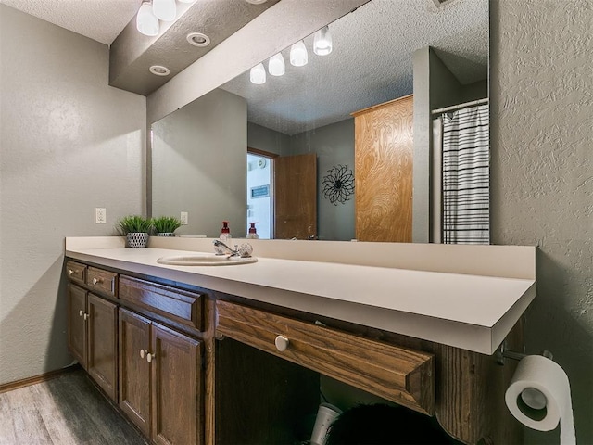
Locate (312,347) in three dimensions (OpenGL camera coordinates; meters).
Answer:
(0.03, -0.26, -0.68)

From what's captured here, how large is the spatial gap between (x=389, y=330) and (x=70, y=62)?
2.59 meters

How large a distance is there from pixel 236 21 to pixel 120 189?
1406mm

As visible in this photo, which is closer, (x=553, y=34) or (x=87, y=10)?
(x=553, y=34)

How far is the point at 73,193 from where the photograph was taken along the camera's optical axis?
6.96ft

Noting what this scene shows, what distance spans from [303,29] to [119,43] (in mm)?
1447

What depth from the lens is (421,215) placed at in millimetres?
1098

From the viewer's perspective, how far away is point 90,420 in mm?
1562

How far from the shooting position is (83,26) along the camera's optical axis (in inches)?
81.5

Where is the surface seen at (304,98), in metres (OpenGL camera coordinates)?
(0.04, 0.57, -1.49)

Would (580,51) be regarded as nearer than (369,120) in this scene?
Yes

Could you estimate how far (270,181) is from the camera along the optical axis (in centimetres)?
165

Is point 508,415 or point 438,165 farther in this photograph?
point 438,165

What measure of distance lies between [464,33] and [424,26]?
14 cm

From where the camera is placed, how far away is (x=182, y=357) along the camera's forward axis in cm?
102

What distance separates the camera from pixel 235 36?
177cm

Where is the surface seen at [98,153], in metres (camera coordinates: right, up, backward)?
(-1.36, 0.47, -2.23)

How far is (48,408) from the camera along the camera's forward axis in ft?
5.50

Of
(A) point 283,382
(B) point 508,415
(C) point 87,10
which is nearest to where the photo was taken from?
(B) point 508,415

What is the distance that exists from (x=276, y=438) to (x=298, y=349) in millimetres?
684

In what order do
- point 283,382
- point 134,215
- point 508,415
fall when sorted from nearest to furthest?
point 508,415 → point 283,382 → point 134,215

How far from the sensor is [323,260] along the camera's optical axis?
1.33 metres

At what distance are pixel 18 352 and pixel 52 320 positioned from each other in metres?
0.23
